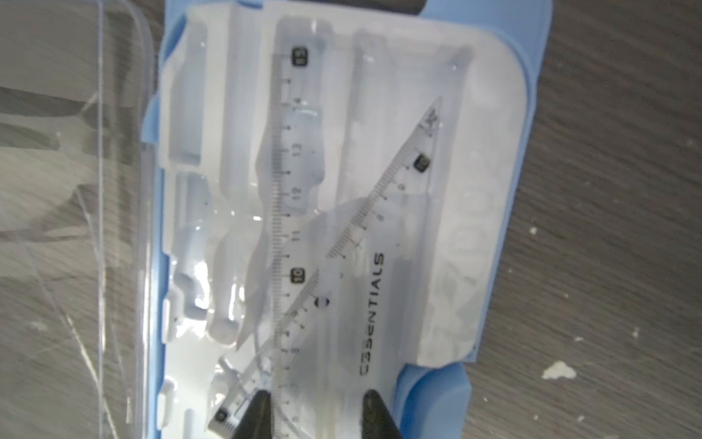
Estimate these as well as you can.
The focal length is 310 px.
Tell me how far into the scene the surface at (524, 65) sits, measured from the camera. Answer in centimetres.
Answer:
8 centimetres.
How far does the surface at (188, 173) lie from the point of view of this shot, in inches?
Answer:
3 inches.
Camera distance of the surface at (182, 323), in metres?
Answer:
0.09 metres.
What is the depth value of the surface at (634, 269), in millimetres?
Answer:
108 millimetres.
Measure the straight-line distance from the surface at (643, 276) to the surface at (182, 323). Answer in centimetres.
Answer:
15 centimetres.
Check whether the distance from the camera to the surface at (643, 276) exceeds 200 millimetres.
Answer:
No.
